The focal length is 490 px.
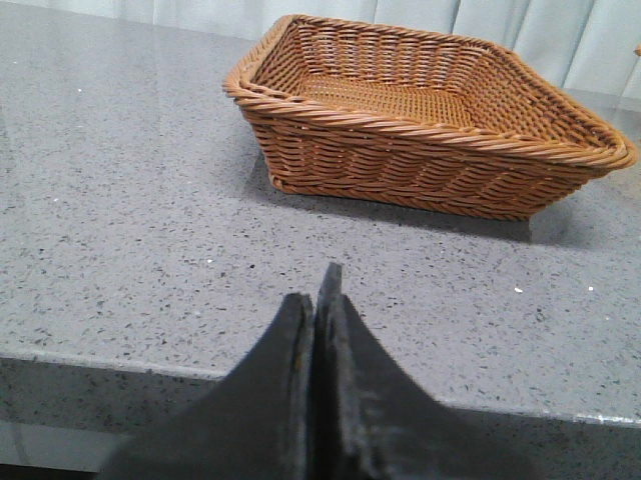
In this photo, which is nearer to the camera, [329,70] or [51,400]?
[51,400]

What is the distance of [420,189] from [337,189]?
0.052 m

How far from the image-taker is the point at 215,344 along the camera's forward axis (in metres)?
0.196

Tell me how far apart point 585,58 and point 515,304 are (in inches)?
25.16

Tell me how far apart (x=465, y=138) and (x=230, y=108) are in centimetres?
25.4

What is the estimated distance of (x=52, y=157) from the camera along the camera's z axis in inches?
12.42

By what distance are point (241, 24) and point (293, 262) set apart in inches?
22.52

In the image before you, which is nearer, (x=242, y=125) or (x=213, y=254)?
(x=213, y=254)

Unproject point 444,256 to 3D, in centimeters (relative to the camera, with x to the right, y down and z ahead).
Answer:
(6.9, 2.2, 27.6)

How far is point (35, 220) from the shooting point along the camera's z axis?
0.253m

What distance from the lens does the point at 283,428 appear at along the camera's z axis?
61 millimetres

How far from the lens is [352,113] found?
0.259 metres

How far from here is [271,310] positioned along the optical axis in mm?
218

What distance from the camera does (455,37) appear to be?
55.1 cm

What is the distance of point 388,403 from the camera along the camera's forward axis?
0.226 feet

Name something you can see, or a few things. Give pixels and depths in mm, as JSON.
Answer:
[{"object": "empty brown wicker basket", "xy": [421, 124], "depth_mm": 262}]

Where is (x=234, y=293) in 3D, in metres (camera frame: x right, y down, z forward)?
(-0.039, 0.035, 0.224)

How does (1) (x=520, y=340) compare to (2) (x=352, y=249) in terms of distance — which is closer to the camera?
(1) (x=520, y=340)
